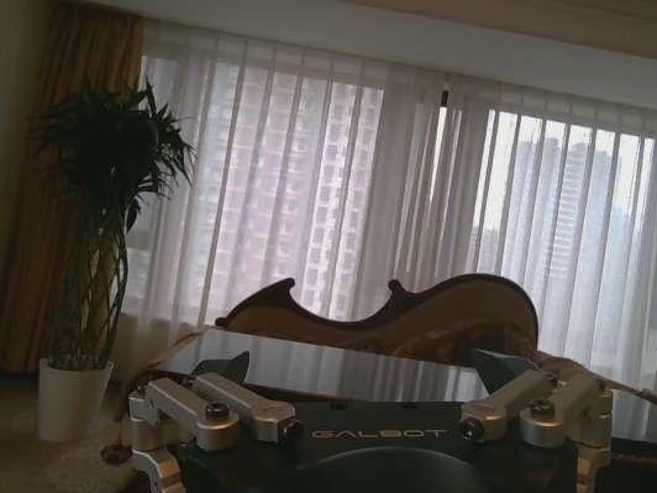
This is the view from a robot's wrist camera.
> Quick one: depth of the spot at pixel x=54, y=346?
It's about 232.2 cm away.
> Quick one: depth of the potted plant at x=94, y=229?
It's about 240.0 cm away.
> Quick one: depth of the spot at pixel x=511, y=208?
It's about 320.6 cm away.
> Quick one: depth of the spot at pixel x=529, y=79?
It's about 288.1 cm away.
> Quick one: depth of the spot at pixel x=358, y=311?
It's about 312.8 cm away.
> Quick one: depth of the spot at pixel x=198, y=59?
It's about 312.8 cm away.
